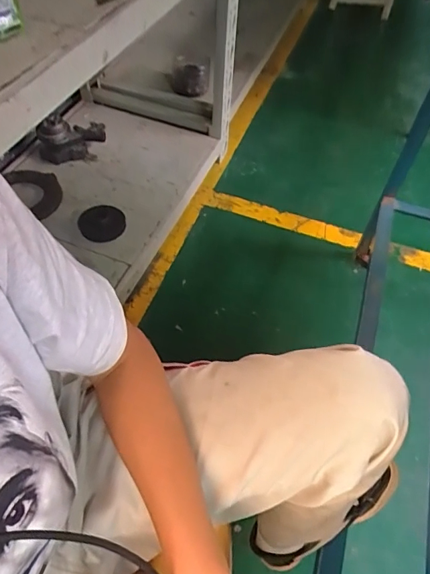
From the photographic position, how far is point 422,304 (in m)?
1.22

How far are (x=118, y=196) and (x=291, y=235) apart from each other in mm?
567

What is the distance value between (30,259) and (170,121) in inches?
51.79

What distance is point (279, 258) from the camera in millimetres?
1353

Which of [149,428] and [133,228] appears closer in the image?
[149,428]

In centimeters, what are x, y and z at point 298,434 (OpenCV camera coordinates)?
(7.5, 13.2, 38.3)

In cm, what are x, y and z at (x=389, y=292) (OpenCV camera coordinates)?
(52.8, 1.5, 128.9)

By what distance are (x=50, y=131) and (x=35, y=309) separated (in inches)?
48.70

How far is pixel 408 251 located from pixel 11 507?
4.345ft

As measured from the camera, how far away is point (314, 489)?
420 mm

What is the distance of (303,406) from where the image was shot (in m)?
0.39

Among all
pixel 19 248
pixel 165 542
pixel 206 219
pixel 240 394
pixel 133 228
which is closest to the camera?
pixel 19 248

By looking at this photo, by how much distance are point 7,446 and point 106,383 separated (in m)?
0.12

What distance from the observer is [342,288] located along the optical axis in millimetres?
1268

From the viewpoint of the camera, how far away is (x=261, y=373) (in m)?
0.43

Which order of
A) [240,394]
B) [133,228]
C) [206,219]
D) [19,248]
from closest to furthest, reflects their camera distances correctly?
[19,248] < [240,394] < [133,228] < [206,219]

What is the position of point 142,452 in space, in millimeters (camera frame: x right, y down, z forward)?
(-64, 147, 379)

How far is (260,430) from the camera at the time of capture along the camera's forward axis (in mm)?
395

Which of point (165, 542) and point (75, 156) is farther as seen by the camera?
point (75, 156)

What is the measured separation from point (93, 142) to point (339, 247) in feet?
2.89

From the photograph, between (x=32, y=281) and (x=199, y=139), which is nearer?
(x=32, y=281)

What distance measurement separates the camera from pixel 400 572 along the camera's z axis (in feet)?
2.98

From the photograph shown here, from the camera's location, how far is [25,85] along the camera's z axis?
2.008ft
